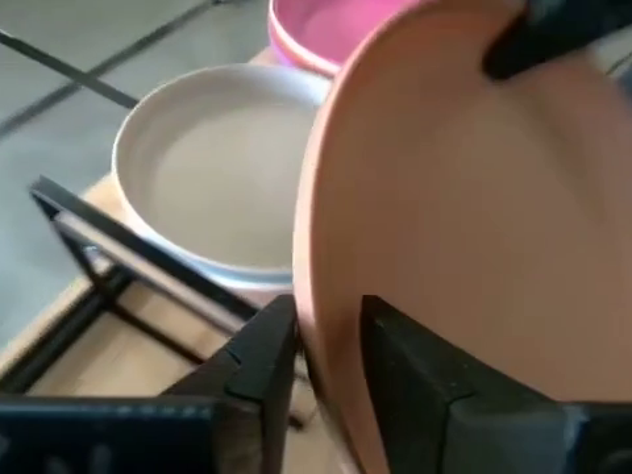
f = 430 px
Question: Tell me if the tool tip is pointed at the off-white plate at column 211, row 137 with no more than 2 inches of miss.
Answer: no

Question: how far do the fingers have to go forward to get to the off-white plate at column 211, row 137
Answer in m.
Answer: 0.230 metres

